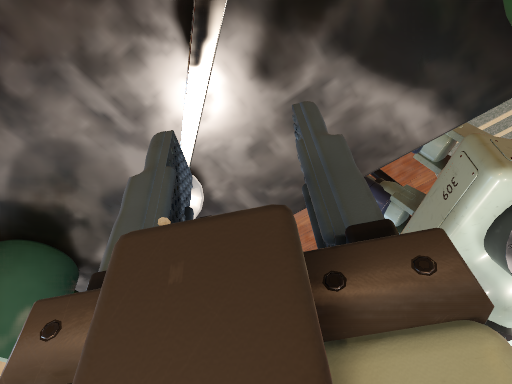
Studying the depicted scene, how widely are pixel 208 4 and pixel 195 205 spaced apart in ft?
0.463

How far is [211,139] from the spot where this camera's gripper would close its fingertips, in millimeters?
80

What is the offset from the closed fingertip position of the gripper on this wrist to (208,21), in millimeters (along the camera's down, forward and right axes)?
(-67, 21, -17)

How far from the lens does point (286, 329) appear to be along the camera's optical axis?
4.0cm

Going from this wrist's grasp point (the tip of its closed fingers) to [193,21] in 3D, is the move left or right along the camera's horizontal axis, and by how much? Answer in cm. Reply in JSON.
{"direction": "left", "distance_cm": 2.5}

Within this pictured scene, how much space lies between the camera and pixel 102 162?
0.238 m

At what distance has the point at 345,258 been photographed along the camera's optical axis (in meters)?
0.072

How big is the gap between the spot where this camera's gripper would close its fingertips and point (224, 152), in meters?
0.085

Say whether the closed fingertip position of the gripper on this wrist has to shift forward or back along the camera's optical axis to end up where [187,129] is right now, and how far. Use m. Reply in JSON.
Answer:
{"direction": "forward", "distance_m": 0.063}

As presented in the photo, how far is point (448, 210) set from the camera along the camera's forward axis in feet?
1.558

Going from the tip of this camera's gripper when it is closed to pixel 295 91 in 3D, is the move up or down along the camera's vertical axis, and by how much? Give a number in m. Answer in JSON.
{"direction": "up", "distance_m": 0.041}

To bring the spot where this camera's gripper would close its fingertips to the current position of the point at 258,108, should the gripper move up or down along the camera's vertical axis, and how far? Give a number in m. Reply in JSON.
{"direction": "up", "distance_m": 0.031}

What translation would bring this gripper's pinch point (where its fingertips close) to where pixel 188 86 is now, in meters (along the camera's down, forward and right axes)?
(-0.040, 0.044, -0.032)

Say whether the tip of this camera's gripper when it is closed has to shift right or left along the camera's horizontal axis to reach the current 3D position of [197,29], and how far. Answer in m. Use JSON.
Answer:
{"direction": "left", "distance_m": 0.023}

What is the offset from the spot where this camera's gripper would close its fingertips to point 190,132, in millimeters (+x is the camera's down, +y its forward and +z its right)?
(-16, 64, -35)

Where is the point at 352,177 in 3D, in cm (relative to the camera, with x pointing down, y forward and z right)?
(-0.4, 10.4, 2.9)

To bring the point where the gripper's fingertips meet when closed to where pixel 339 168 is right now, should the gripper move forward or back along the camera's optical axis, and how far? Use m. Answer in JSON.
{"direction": "back", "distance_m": 0.049}

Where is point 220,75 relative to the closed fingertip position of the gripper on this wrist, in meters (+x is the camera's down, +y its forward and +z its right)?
(-0.047, 0.047, -0.013)
